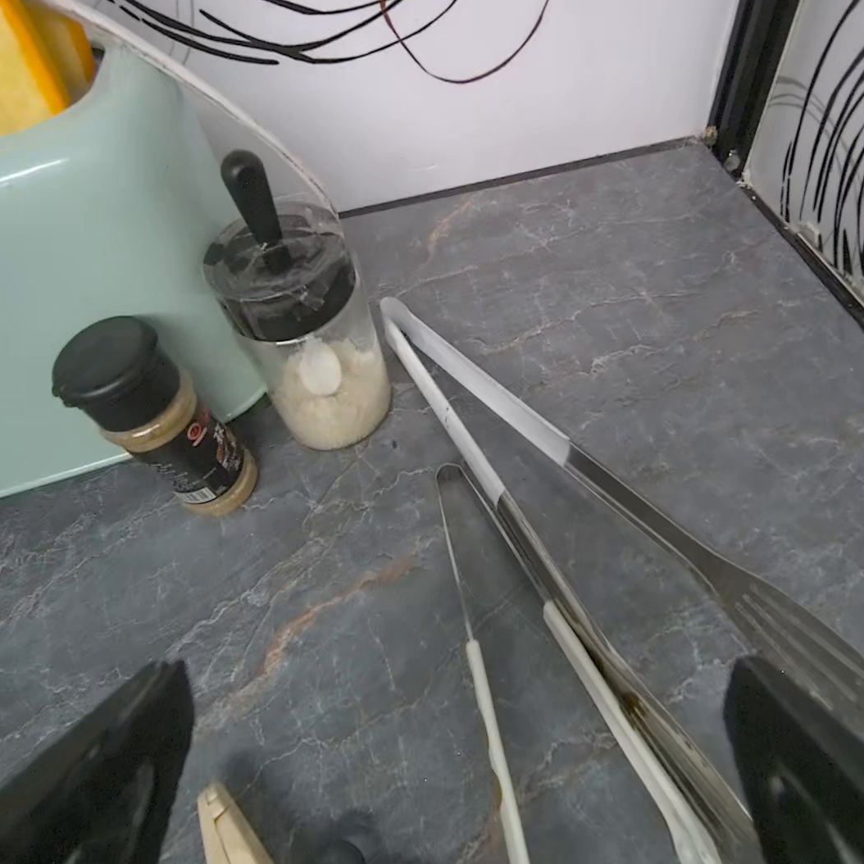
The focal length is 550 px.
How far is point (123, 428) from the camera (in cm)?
22.3
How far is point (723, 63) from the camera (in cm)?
44.0
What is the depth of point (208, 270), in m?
0.236
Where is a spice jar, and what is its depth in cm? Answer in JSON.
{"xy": [115, 373], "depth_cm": 20.9}
